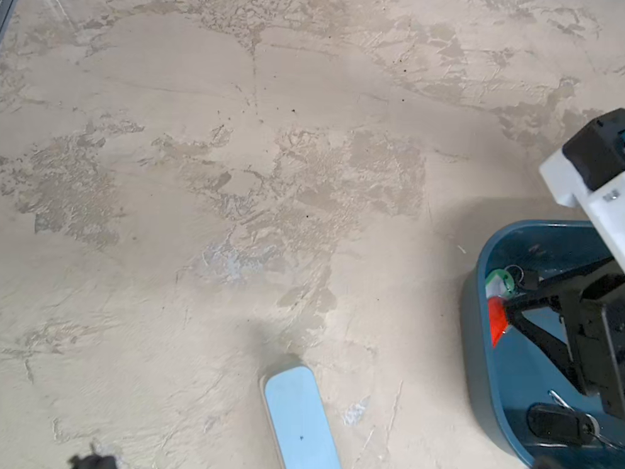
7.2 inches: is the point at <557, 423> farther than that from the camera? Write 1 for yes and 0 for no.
1

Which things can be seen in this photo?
A light blue rounded block, a dark blue bin holding small items including an orange one, a green one and a black one, and part of a black-and-white gripper are in view on a patchy beige surface.

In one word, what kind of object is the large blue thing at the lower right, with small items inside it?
Bin

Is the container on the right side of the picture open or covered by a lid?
It is open, with no lid covering it.

